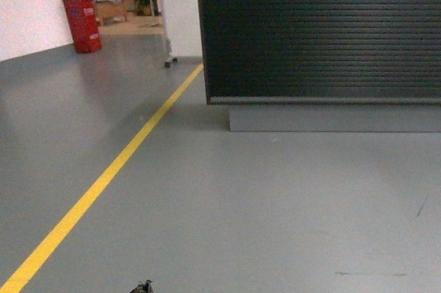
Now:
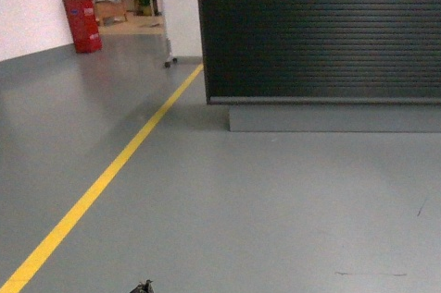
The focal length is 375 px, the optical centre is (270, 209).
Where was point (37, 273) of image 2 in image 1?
[37, 273]
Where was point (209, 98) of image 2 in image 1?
[209, 98]
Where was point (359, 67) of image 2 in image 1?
[359, 67]
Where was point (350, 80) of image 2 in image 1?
[350, 80]
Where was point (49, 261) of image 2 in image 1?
[49, 261]
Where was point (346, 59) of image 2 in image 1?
[346, 59]
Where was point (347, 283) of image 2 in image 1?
[347, 283]
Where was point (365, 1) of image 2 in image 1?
[365, 1]
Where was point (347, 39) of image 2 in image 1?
[348, 39]
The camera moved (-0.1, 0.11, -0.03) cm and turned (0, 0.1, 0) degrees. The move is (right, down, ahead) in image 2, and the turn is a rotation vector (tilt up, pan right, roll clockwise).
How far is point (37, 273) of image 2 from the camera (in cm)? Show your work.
Match in image 1: (37, 273)
Lens distortion: small
Without the rotation = (37, 273) rotated by (0, -0.1, 0) degrees = (36, 273)
Parallax in x = 36 - 37 = -1 px, too small to triangulate
Estimated depth: about 97.8 cm
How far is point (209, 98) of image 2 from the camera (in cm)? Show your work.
Match in image 1: (209, 98)
Lens distortion: small
Without the rotation = (209, 98) rotated by (0, -0.1, 0) degrees = (208, 98)
Parallax in x = 208 - 209 = -1 px, too small to triangulate
Estimated depth: about 186.4 cm
